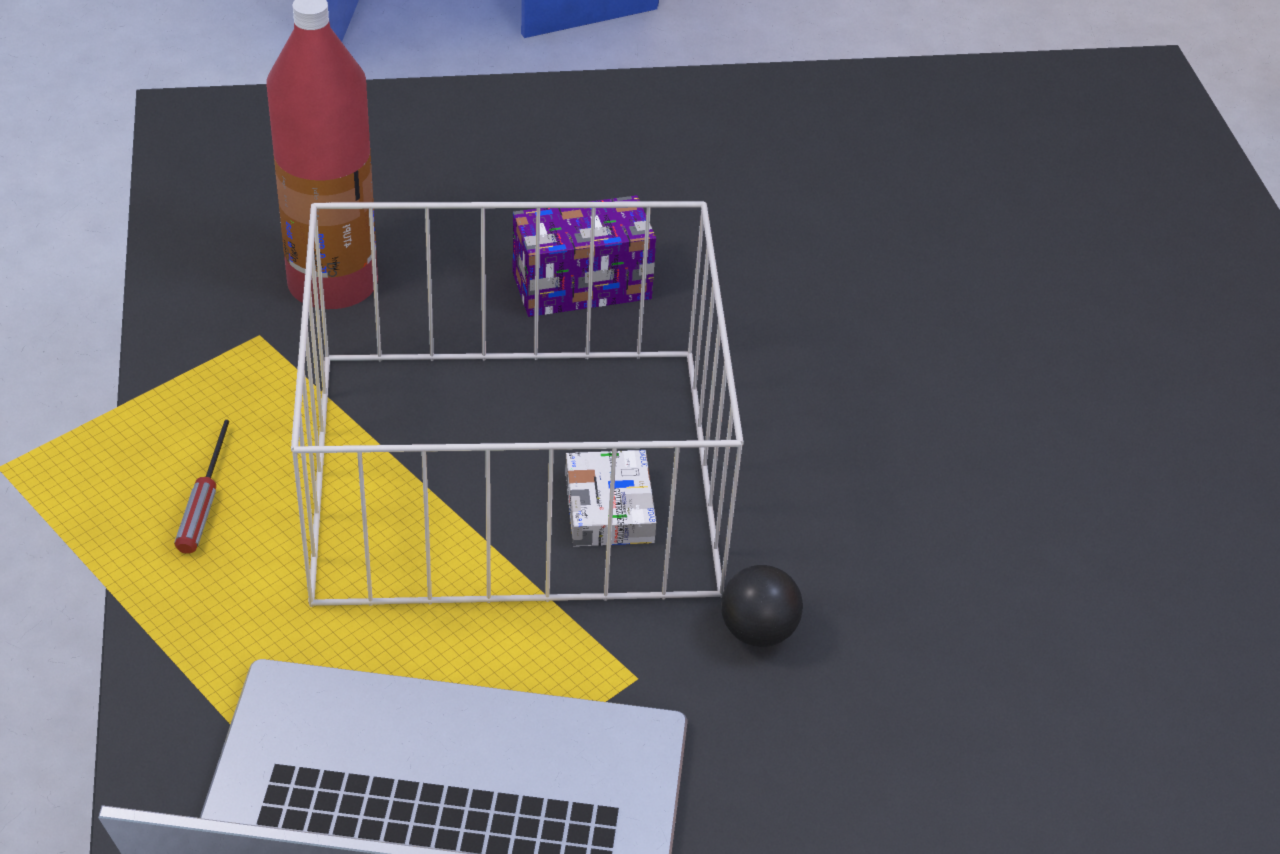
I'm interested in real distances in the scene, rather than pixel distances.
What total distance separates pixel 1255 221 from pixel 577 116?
731 millimetres

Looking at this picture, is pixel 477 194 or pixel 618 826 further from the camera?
pixel 477 194

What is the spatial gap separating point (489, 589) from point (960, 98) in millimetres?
900

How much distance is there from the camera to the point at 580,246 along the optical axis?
178.9 centimetres

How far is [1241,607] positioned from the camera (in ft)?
5.301

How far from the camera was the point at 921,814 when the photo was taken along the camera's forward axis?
145.0 centimetres

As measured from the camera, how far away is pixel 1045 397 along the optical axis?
1.789 metres

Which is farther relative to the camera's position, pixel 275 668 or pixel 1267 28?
pixel 1267 28

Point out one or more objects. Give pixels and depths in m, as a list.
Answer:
- bottle (322,157): 1.699 m
- box (573,257): 1.794 m

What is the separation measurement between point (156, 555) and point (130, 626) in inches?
3.02

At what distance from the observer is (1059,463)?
1.728 metres

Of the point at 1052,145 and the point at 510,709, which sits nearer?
the point at 510,709

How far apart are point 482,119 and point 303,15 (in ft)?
1.458

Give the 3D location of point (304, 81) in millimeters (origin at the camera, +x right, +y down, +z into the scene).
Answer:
(-293, -302, 1655)

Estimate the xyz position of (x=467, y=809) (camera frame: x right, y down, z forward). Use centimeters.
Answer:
(-12.9, 28.6, 141.8)

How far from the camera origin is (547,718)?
1481 mm

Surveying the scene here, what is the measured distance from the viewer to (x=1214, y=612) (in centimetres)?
161.0

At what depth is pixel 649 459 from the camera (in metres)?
1.704
